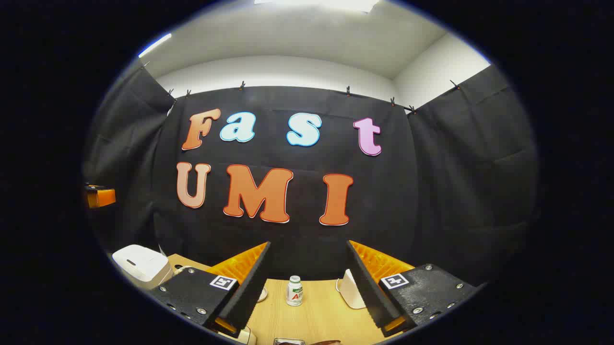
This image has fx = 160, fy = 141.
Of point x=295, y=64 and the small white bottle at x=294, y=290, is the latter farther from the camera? no
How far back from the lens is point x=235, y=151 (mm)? 795
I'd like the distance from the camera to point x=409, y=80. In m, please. 1.268
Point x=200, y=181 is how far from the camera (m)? 0.754
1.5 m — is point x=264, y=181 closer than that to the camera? yes
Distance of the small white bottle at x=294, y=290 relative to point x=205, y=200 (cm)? 71.8
